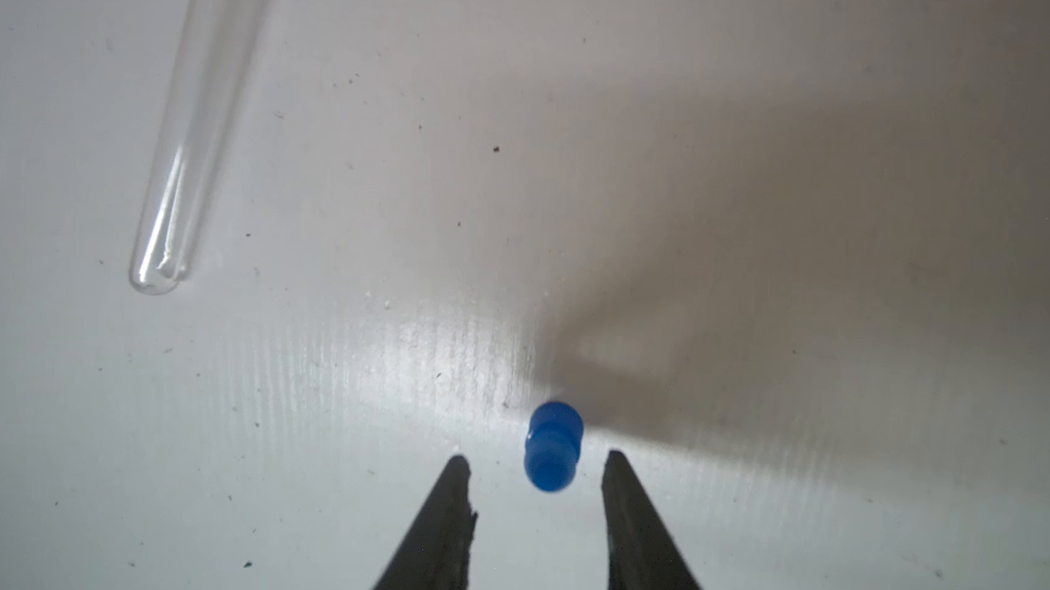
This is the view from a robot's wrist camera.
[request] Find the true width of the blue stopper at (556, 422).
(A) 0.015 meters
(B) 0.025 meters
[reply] A
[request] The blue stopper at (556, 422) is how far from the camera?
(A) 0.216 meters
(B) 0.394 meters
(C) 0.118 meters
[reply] C
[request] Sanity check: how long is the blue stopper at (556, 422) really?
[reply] 0.024 meters
